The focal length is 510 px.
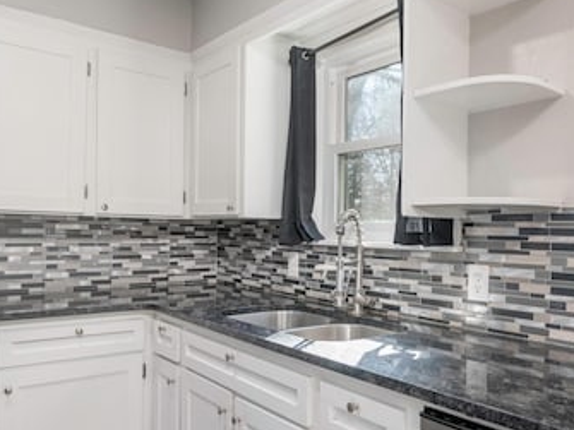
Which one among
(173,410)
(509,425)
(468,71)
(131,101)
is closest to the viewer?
(509,425)

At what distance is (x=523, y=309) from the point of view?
149 cm

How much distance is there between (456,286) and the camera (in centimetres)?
171

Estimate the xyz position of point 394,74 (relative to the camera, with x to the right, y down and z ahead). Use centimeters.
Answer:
(48, -62, 224)

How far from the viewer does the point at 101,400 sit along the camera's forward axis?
7.69 feet

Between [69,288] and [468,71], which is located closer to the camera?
[468,71]

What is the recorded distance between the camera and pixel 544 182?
4.88 feet

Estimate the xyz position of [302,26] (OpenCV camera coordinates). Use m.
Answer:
(0.08, -0.83, 2.31)

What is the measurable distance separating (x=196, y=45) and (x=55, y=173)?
3.27 feet

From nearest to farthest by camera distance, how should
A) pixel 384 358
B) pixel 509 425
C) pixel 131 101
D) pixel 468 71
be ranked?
pixel 509 425
pixel 384 358
pixel 468 71
pixel 131 101

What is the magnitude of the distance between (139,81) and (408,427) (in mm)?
2261

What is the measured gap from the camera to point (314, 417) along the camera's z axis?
1.42m

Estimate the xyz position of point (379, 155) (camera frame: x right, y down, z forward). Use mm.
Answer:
(427, -271, 2304)

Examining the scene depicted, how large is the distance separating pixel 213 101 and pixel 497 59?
151cm

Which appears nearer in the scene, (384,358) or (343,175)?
(384,358)

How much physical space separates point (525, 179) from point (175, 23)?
2170 millimetres

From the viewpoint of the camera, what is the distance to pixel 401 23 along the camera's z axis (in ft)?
5.96

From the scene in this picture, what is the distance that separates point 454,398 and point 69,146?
2.21m

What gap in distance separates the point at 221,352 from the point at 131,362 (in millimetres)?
715

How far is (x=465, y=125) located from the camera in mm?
1722

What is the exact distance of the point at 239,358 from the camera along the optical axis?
1762 millimetres

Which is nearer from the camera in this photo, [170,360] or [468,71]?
[468,71]

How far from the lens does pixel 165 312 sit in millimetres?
2264
